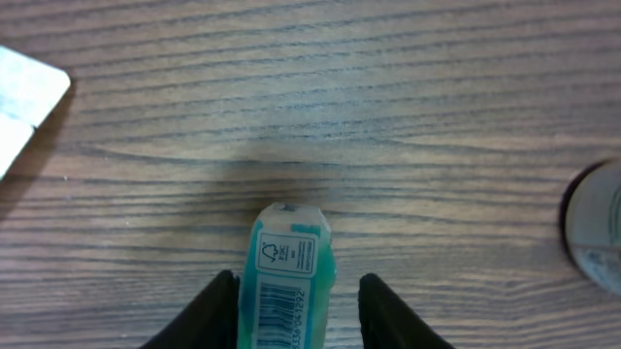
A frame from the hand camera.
What's the depth to the mint-green packet at x=289, y=271? Report lengths in m.
=> 0.085 metres
Compute the depth of the barcode at x=278, y=301 in camera coordinates. Report lengths in m.
=> 0.084 metres
Operator question: how far should I jog the arm left/right and up/down to center on the mint-green packet at x=289, y=271? Report lengths in m.
=> left by 0.005 metres and up by 0.012 metres
